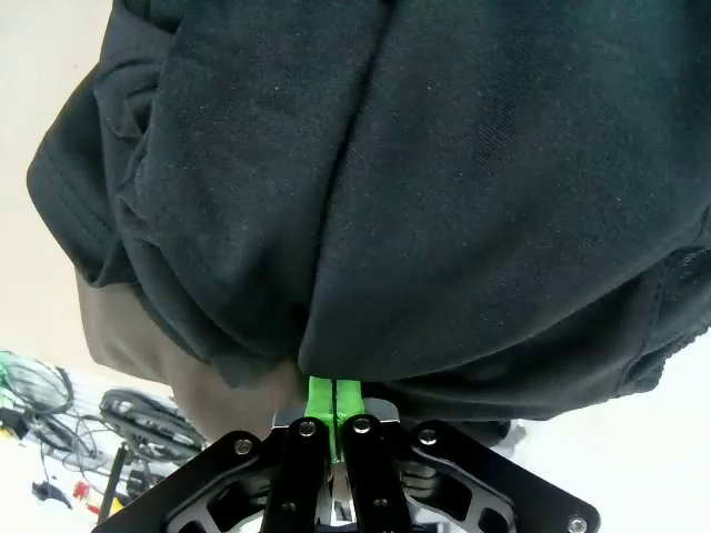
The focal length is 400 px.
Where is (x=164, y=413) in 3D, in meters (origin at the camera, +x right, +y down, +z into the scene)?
(-0.369, 0.264, 0.695)

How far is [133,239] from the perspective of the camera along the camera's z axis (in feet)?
0.328

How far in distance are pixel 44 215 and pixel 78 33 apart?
0.761 feet

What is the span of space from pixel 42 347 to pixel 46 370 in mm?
350

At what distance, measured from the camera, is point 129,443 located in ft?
2.396

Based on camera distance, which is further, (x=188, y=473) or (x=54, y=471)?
(x=54, y=471)

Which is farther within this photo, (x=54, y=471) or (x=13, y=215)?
(x=54, y=471)

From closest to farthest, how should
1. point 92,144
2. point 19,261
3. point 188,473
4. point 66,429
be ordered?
point 188,473
point 92,144
point 19,261
point 66,429

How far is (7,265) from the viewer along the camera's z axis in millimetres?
350

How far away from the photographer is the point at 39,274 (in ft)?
1.174

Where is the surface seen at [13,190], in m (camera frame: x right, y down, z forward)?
(-0.348, -0.088, 0.298)

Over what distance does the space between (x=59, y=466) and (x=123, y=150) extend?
1.187 meters

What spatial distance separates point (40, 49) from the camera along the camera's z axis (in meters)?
0.225

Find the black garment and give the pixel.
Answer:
[444,167]

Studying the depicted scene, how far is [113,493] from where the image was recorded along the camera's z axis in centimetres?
65.2

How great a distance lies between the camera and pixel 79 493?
839 mm

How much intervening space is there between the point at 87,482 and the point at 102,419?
30.1 centimetres

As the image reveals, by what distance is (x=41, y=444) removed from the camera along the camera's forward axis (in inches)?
32.17
